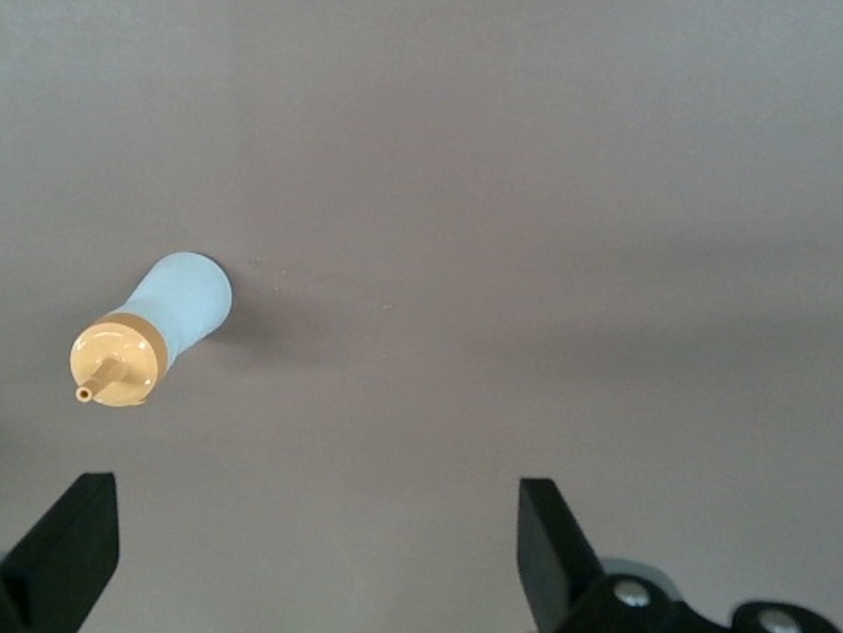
### Which way, and how far, should the hand shift sideways to be centered on the bottle @ (152, 329)?
A: 117mm right
B: 117mm left
B

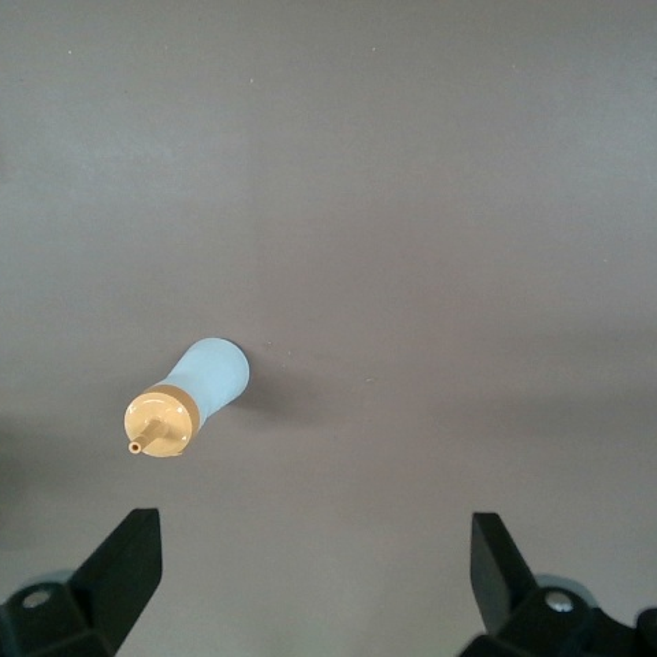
### Which way, and how far, should the hand shift sideways to be centered on the bottle @ (188, 397)?
A: 117mm left
B: 117mm right
A

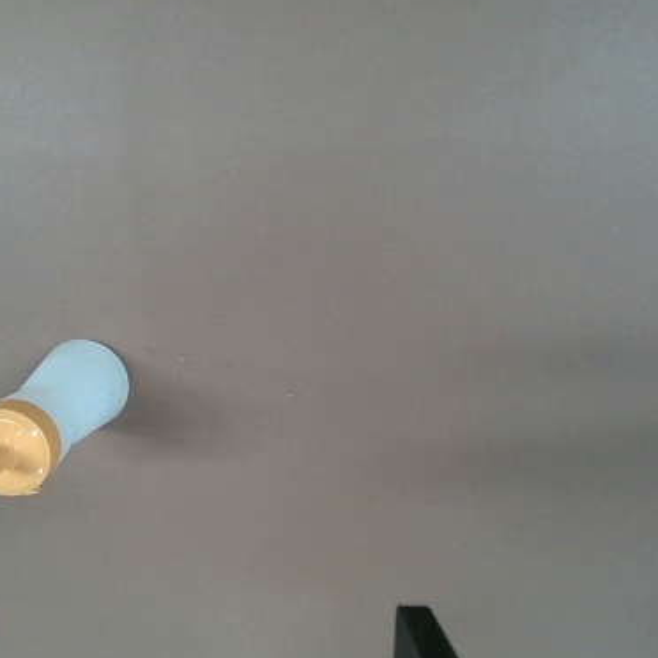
### Which way, and how far, should the hand shift sideways to be centered on the bottle @ (57, 413)?
A: 100mm left
B: 100mm right
A

